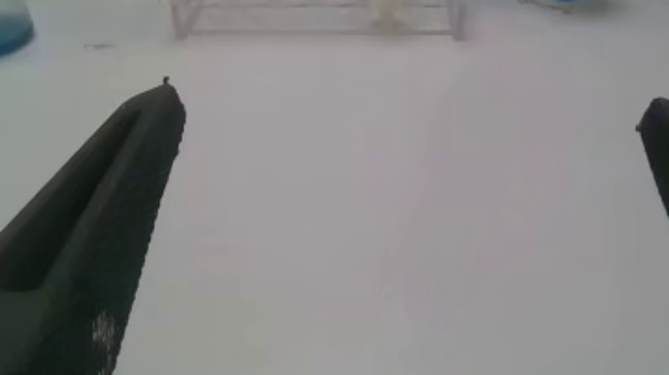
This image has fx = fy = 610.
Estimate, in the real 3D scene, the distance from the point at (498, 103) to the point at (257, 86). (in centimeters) 17.5
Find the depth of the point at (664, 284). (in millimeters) 300
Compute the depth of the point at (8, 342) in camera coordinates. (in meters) 0.073
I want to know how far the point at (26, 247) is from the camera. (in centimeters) 8.6
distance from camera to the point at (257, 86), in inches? 17.4
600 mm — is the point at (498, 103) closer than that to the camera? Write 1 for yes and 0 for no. 1
